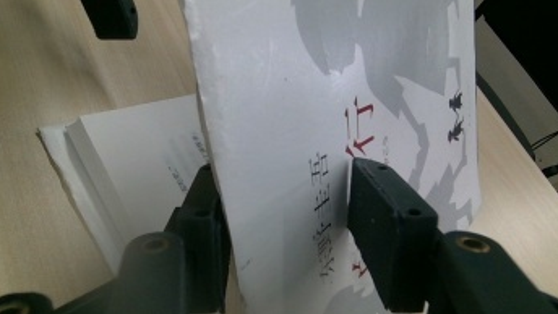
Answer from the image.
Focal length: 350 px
foreground pick, the spot at pixel (101, 190) vs the spot at pixel (489, 41): spot at pixel (101, 190)
distance from camera to the spot at pixel (13, 120) (centimeters): 14.4
the page block at (141, 159) observed depth (centimeters): 16.7
distance camera to the spot at pixel (106, 206) (centimeters): 14.7
sensor-to-spot at pixel (260, 49) distance (centimeters): 7.7
depth at the spot at pixel (7, 120) (centimeters): 14.2
estimated depth of the spot at pixel (132, 235) (centimeters): 14.7
